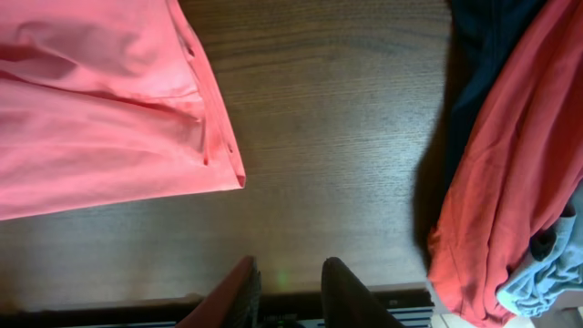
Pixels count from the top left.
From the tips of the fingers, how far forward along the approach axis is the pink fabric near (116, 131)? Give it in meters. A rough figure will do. The pink fabric near (116, 131): 0.17 m.
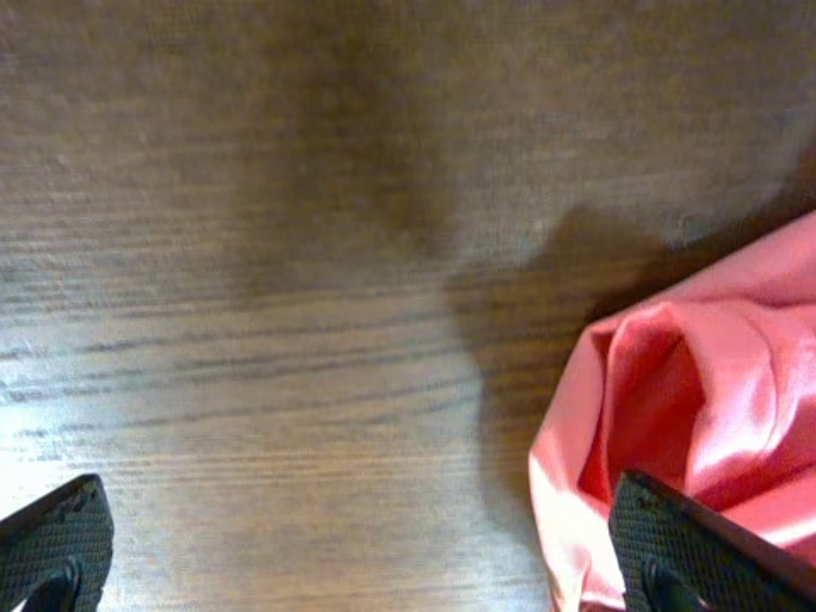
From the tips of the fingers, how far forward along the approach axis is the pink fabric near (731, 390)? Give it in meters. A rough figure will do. The pink fabric near (731, 390): 0.03 m.
